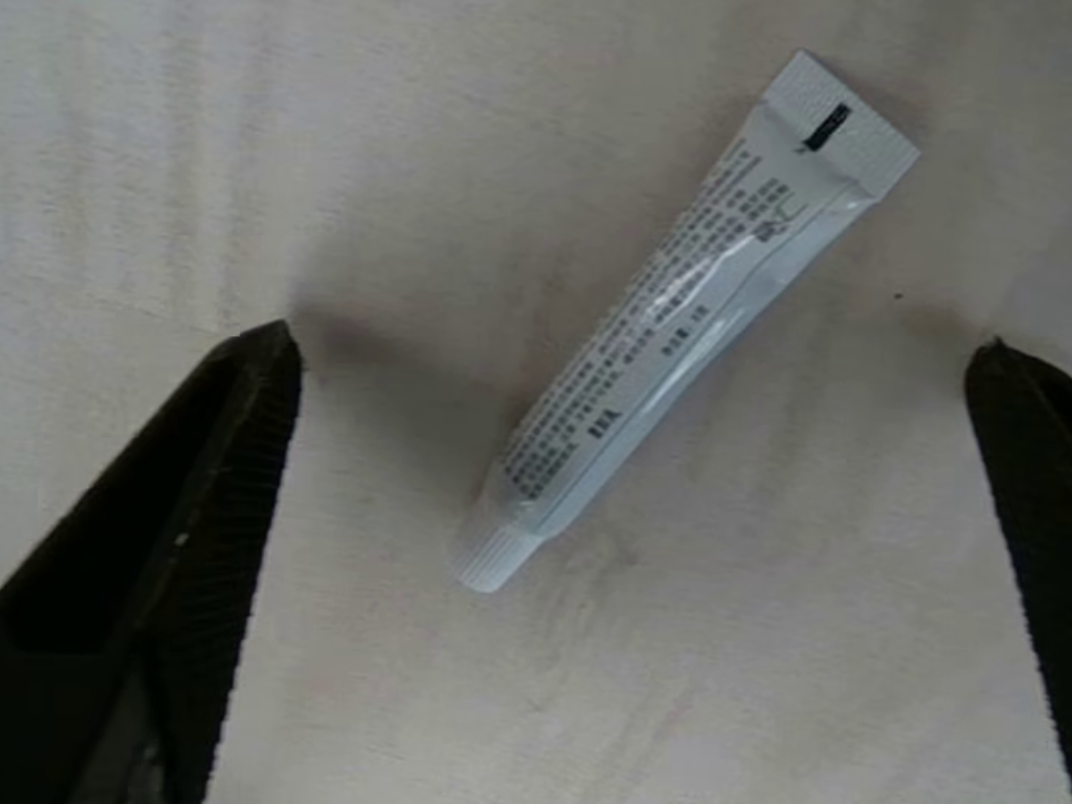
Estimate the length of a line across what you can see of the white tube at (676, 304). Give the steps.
Physical size ≈ 7.1 cm
Edge pixels: (474, 527), (863, 100)
Size in pixels = √((863 − 474)² + (527 − 100)²) = 578 px
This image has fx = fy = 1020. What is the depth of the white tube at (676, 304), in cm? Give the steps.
Distance from the camera = focal length × physical size / size in pixels = 1020 × 7.1 / 578 = 12.5 cm
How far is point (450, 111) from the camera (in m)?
0.12
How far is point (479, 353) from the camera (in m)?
0.13
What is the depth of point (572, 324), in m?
0.13
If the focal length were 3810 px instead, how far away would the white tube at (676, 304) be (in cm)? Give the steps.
Distance from the camera = focal length × physical size / size in pixels = 3810 × 7.1 / 578 = 46.8 cm
